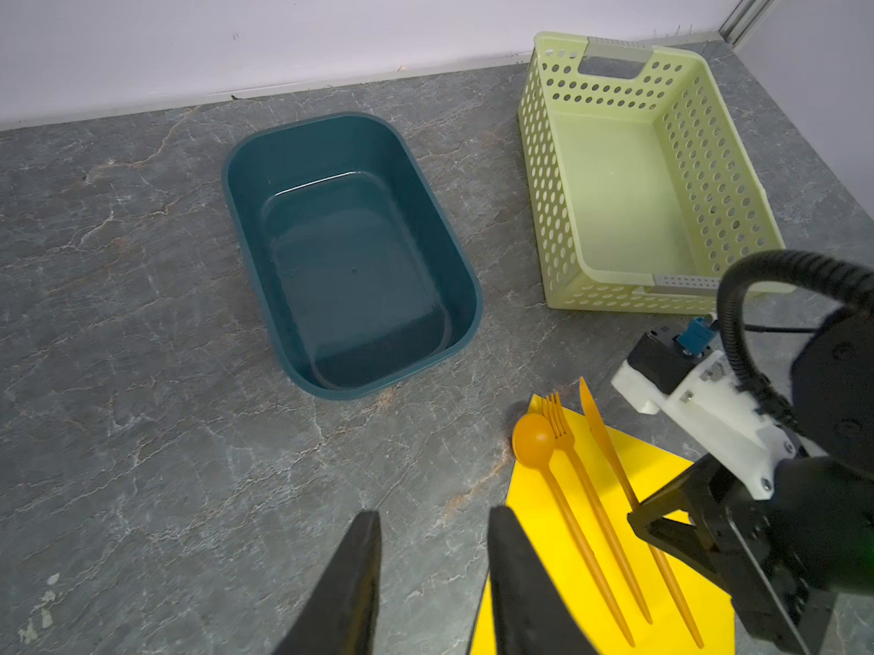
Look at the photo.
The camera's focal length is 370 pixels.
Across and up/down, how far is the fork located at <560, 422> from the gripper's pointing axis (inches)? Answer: 4.8 right / 5.5 down
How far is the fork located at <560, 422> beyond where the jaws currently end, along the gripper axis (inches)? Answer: 7.8
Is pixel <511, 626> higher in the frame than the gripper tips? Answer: no
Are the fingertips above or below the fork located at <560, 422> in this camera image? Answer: below
